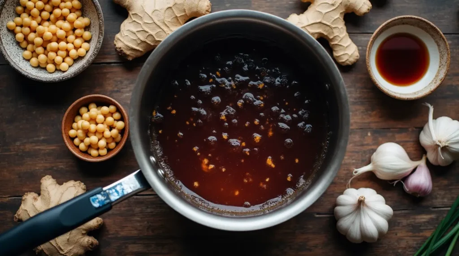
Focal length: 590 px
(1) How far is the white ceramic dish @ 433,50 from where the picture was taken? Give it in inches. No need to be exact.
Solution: 24 in
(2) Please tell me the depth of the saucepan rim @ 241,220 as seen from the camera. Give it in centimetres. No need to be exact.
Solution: 53 cm
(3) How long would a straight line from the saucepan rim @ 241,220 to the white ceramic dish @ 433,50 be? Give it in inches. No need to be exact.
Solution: 11 in
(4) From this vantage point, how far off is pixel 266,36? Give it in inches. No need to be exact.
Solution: 22 in
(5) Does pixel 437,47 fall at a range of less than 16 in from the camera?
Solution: No
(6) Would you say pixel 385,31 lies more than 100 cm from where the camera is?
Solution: No
